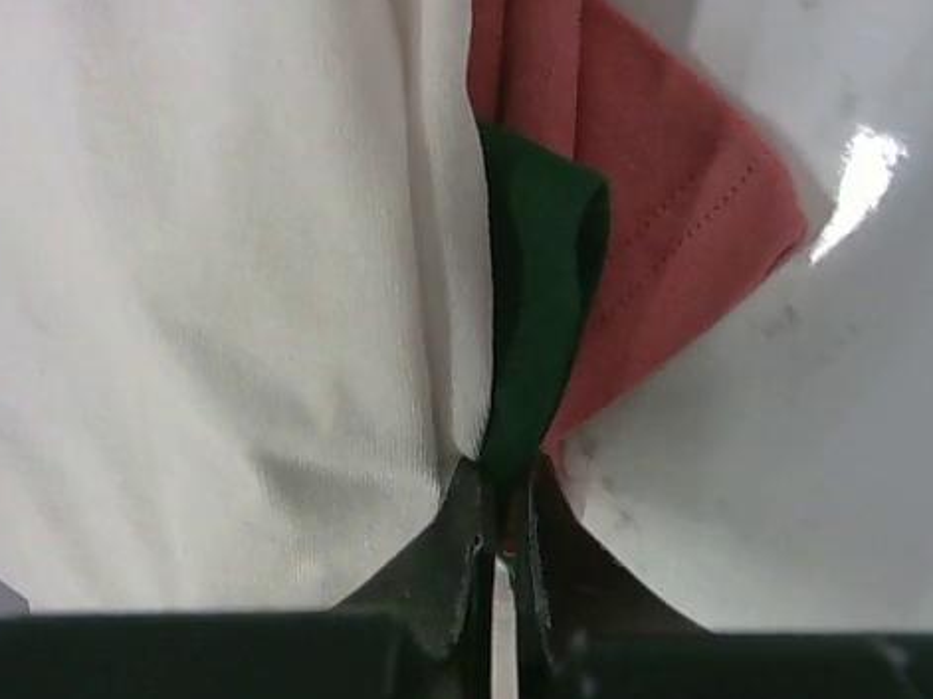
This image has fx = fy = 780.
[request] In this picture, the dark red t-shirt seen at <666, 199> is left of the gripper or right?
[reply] right
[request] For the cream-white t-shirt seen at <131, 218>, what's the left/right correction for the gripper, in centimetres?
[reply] left 8.9 cm
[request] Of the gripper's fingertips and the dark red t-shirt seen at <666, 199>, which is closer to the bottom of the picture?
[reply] the gripper's fingertips
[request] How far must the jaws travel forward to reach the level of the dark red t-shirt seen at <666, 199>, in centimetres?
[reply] about 2.0 cm
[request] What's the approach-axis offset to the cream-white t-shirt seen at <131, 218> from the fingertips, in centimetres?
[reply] about 6.5 cm
